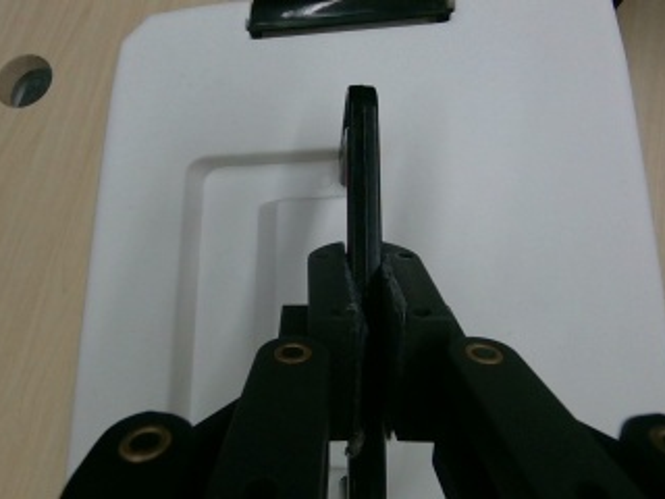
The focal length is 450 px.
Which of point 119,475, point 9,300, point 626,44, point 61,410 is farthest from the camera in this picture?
point 626,44

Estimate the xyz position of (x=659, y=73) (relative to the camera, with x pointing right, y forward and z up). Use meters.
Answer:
(0.243, 0.340, 0.131)

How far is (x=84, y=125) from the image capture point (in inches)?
13.90

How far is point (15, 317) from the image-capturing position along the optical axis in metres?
0.320

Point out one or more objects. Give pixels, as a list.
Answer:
- black latch (350, 17)

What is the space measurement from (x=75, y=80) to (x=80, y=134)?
51mm

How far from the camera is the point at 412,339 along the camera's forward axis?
0.233 ft

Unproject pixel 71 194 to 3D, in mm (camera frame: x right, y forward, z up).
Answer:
(-201, 340, 42)

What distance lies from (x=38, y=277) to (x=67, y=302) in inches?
1.24

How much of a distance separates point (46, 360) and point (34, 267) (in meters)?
0.071

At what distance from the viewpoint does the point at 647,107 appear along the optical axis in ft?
1.097

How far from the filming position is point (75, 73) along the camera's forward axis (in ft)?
1.198

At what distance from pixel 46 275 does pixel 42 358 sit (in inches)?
2.37

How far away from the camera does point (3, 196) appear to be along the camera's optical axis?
344 mm

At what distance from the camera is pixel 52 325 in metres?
0.317

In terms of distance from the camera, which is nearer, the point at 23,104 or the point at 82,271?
the point at 82,271

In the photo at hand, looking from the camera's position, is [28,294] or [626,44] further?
[626,44]

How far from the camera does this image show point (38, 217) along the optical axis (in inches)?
13.29
